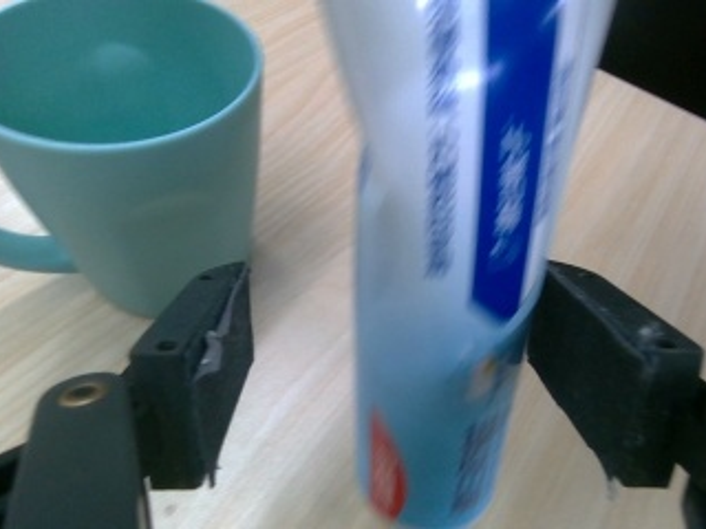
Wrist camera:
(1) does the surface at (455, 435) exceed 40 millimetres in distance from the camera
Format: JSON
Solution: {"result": true}
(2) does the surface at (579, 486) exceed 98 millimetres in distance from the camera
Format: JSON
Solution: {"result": true}
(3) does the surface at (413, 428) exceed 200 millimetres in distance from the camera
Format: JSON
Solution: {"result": false}
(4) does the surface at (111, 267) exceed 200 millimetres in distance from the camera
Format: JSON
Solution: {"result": false}
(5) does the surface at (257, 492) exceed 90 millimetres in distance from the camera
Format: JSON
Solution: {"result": true}
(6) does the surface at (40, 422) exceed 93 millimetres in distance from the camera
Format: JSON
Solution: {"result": false}
